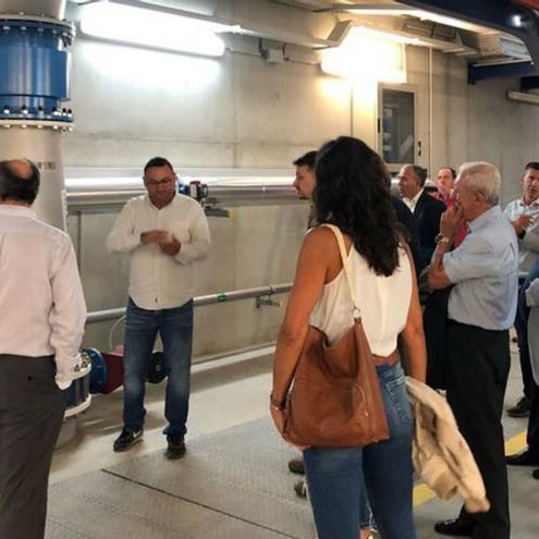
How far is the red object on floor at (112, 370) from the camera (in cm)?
468.0
